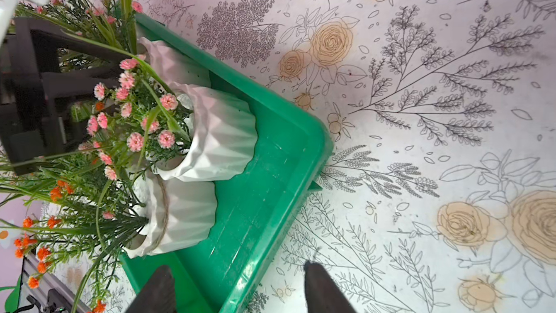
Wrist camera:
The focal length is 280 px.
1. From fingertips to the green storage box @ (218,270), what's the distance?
0.235 metres
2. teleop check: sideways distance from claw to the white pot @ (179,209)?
left by 0.058 metres
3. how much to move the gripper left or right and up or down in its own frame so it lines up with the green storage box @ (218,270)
left by 0.022 metres; down by 0.183 metres
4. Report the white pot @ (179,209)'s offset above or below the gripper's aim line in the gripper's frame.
down by 0.105 metres
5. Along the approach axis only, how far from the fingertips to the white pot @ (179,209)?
0.148 metres
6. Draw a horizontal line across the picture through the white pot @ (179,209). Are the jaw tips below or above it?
below
